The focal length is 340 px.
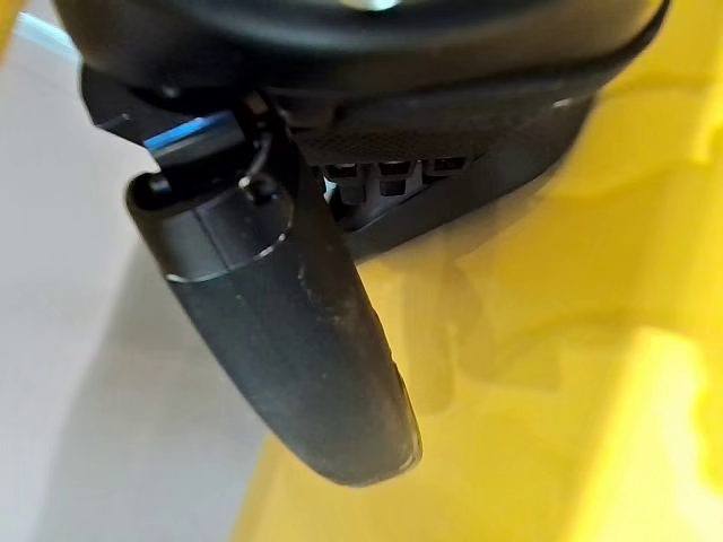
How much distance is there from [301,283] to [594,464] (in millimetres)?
123

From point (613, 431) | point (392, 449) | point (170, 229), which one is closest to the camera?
point (170, 229)

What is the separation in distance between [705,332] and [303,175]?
0.130 meters

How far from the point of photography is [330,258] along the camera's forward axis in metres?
0.058

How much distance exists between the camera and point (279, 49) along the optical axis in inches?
1.70

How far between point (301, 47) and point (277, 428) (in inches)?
2.56

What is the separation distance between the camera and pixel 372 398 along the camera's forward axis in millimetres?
71

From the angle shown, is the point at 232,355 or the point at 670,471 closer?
the point at 232,355

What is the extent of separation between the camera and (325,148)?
68 mm

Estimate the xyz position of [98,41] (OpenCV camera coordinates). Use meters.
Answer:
(-0.033, -0.030, 0.043)

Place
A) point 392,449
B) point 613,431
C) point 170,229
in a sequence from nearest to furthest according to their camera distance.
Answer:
point 170,229 → point 392,449 → point 613,431

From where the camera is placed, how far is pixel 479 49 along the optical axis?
0.045m

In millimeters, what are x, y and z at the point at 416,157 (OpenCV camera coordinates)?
(12, -26, 72)

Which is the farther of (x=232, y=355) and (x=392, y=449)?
(x=392, y=449)

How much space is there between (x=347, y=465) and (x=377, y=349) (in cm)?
3.1

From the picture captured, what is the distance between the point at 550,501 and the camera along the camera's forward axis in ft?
0.398

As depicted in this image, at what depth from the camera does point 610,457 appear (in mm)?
112

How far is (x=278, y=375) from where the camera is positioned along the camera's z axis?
6.1 centimetres

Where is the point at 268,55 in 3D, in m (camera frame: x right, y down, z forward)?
(-0.012, -0.029, 0.044)

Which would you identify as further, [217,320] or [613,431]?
[613,431]

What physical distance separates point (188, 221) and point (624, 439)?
0.140 meters

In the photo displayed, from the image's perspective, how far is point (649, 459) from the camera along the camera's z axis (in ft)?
0.341

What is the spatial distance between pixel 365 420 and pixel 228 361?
0.103 feet
